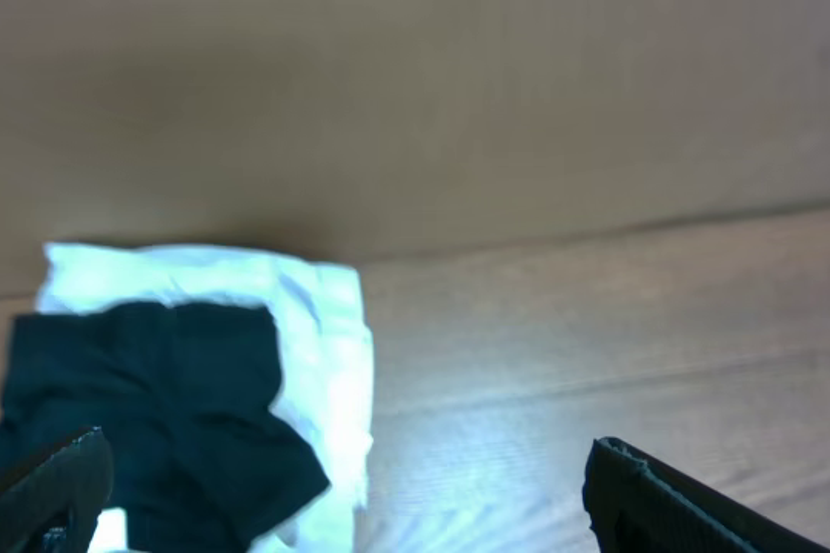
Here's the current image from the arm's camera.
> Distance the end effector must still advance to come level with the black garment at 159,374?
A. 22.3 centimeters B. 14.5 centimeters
A
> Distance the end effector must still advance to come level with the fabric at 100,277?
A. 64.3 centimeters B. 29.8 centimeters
B
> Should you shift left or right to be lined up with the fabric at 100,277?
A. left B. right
A
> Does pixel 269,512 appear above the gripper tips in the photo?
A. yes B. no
B
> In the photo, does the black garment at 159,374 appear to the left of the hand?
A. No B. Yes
B
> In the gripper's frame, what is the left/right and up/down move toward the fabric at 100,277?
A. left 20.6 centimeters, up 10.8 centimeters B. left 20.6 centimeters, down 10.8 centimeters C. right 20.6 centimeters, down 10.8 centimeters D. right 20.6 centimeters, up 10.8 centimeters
B
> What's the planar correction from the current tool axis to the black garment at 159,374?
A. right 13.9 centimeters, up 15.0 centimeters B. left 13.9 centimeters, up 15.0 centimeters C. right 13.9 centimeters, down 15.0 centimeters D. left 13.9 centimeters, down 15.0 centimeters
D
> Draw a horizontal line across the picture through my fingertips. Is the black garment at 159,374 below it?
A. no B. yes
A
